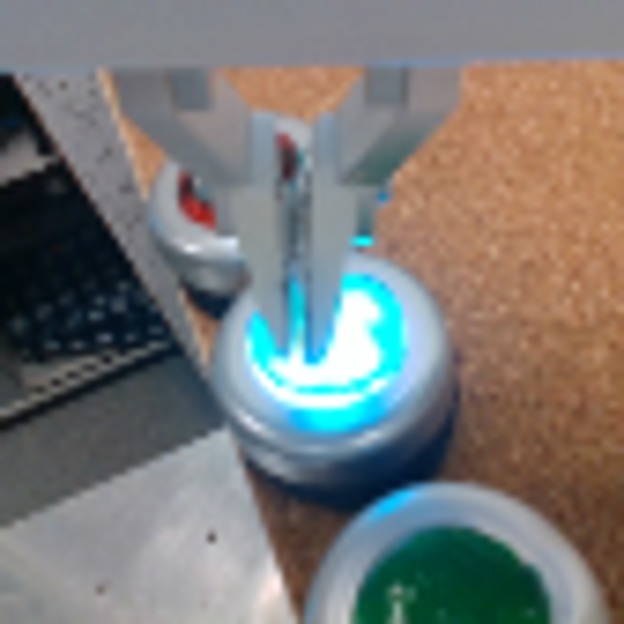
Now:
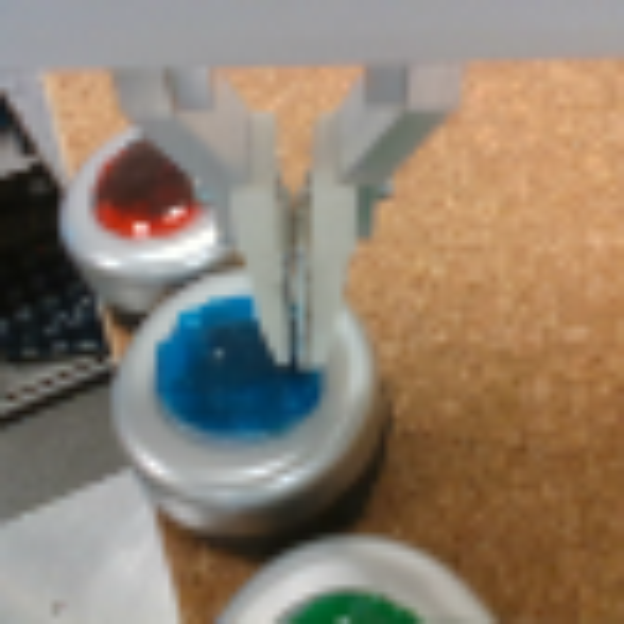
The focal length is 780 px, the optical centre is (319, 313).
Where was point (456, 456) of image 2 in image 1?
[521, 417]
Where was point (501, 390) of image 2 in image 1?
[559, 357]
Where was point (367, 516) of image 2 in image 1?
[443, 470]
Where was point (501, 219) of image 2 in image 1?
[550, 203]
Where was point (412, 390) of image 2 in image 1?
[477, 359]
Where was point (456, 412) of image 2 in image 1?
[520, 377]
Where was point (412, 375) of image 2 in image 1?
[476, 346]
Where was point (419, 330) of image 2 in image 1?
[480, 306]
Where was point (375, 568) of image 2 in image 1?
[466, 507]
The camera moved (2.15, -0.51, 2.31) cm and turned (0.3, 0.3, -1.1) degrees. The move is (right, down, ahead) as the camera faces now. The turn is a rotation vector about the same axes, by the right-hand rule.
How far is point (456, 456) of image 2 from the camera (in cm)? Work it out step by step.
In image 1: (521, 417)
Lens distortion: small
Without the rotation = (521, 417) rotated by (-0.3, -0.3, 1.1) degrees = (515, 425)
Shift in x = 515 - 456 = 59 px
Pixels from centre = 515 - 319 = 196 px
Depth = (focal length * move right - pixels from centre * move ahead) / shift = (780 * 2.15 - 196 * 2.31) / 59 = (1677 - 452.76) / 59 = 1224.24 / 59 = 20.7 cm
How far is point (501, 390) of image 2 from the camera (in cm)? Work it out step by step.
In image 1: (559, 357)
Lens distortion: small
Without the rotation = (559, 357) rotated by (-0.3, -0.3, 1.1) degrees = (554, 366)
Shift in x = 554 - 501 = 53 px
Pixels from centre = 554 - 319 = 235 px
Depth = (focal length * move right - pixels from centre * move ahead) / shift = (780 * 2.15 - 235 * 2.31) / 53 = (1677 - 542.85) / 53 = 1134.15 / 53 = 21.4 cm
